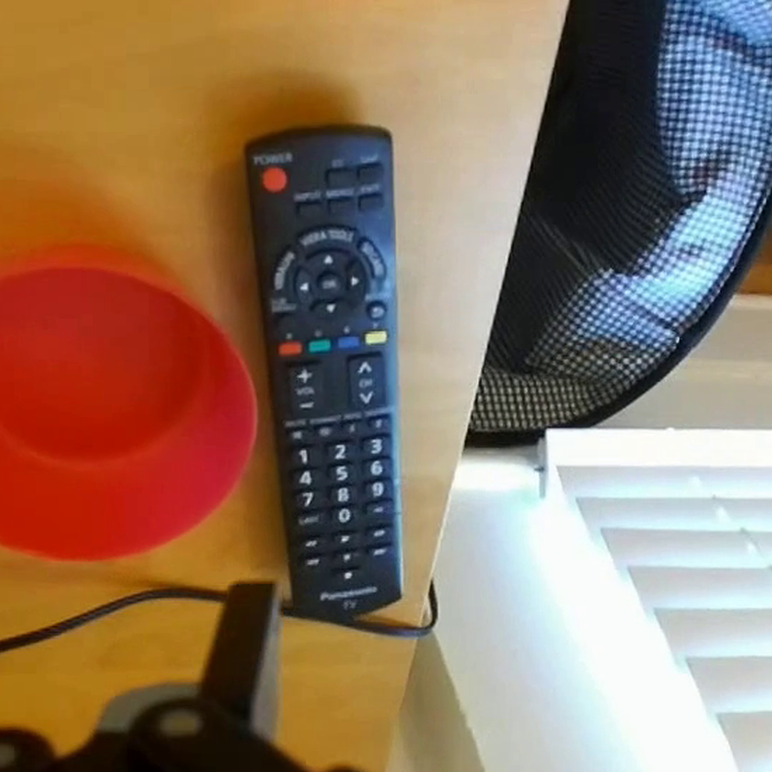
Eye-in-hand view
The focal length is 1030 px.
I'm trying to figure out the layout here. Is the black remote on the left or the right of the pink bowl @ (x=79, y=409) in the photo? Return JSON. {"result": "right"}
In the robot's view, is the black remote wider than 0.027 m? Return JSON. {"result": true}
